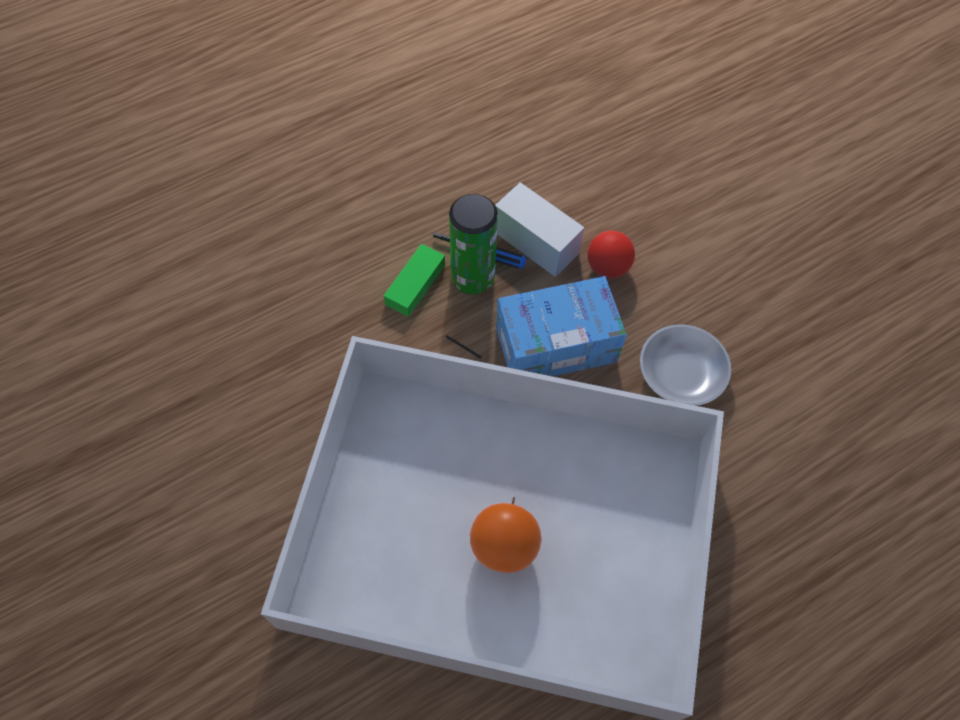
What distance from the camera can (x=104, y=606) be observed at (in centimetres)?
88.3

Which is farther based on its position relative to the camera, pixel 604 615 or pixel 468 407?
pixel 468 407

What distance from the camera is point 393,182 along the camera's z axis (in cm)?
112.9

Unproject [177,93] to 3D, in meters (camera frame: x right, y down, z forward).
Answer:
(-0.413, -0.364, 1.193)

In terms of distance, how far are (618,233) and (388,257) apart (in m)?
0.28

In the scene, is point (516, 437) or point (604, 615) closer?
point (604, 615)

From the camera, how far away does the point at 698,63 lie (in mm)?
1230

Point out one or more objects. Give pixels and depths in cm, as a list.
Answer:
- bowl [685,364]: 101.0 cm
- box [561,328]: 95.7 cm

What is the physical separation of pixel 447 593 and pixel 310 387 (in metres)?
0.28

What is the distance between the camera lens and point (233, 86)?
1200mm

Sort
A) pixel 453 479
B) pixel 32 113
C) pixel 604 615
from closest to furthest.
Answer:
pixel 604 615, pixel 453 479, pixel 32 113

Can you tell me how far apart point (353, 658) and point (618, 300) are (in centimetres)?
50.5

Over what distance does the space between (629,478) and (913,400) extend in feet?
1.14

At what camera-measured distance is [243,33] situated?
4.087 ft

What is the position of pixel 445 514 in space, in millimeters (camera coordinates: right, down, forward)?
(-37, 164, 927)

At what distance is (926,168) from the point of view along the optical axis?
115.0cm

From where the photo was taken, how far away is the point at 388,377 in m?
1.00

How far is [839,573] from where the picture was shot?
0.91 m
